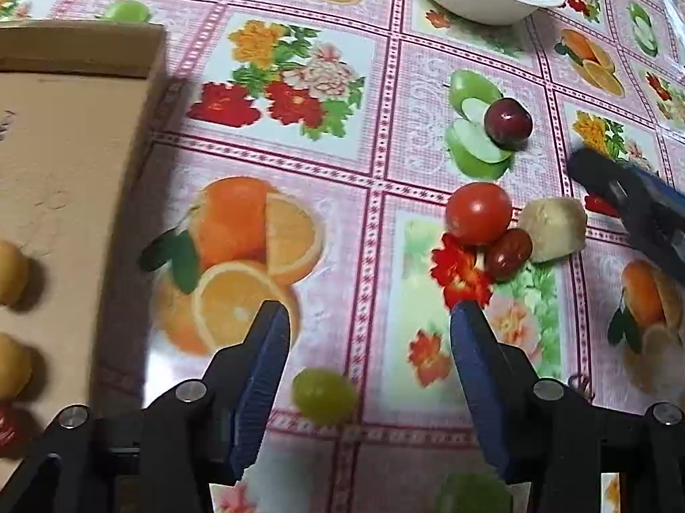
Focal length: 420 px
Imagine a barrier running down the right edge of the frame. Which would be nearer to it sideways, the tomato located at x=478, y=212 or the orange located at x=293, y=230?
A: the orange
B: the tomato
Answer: B: the tomato
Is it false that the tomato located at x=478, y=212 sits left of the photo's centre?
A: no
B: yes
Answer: B: yes
